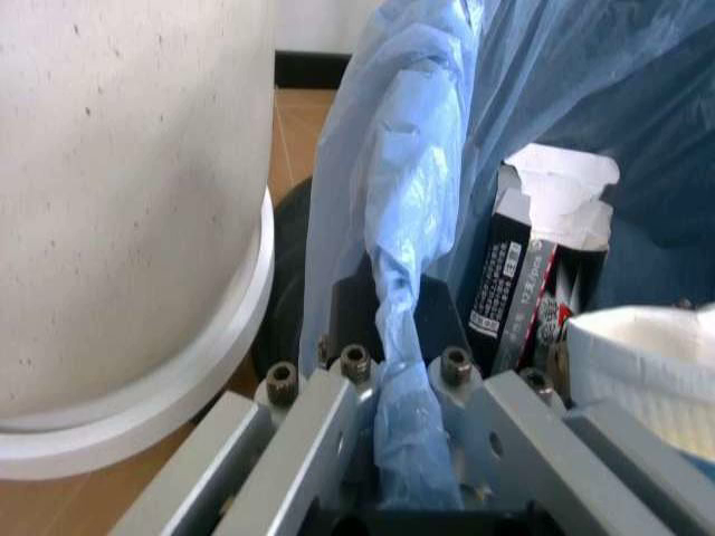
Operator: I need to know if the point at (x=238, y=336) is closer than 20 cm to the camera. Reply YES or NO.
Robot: NO
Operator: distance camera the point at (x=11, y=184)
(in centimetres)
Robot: 15.5 cm
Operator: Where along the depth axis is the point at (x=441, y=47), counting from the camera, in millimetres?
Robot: 139 mm
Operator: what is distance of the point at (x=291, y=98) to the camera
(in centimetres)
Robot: 74.3 cm
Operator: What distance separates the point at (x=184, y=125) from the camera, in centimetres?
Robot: 20.5 cm
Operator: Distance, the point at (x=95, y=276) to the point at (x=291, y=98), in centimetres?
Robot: 60.3 cm
